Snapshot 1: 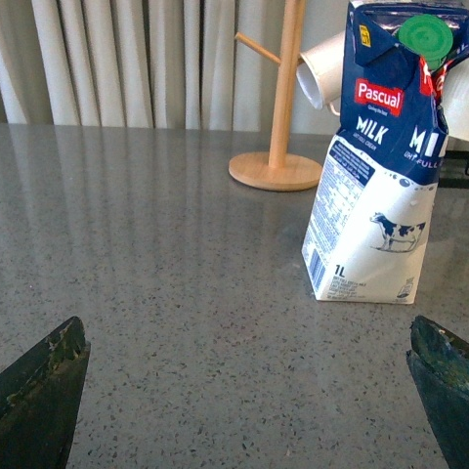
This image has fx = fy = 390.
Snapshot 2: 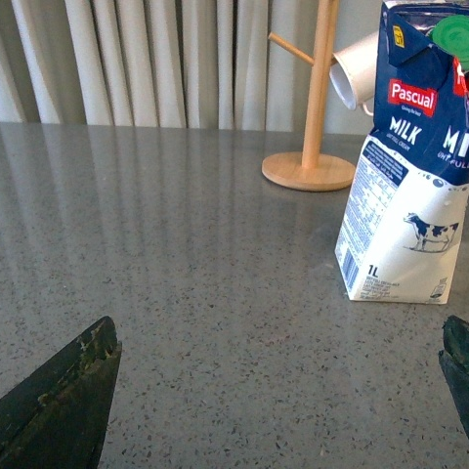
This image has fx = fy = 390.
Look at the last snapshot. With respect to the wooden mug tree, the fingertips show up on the left side of the frame.
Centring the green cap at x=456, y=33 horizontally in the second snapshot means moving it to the left.
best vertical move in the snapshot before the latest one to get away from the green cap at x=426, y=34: down
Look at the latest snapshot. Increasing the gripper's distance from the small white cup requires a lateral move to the left.
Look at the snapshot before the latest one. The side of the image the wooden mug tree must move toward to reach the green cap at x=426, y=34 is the right.
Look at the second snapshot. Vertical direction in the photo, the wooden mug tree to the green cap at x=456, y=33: up.
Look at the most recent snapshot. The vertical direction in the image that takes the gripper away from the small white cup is down.
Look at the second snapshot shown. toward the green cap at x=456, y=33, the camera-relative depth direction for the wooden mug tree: closer
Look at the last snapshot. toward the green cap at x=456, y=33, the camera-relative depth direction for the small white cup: closer
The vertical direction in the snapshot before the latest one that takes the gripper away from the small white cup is down.
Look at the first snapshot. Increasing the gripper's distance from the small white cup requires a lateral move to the left.
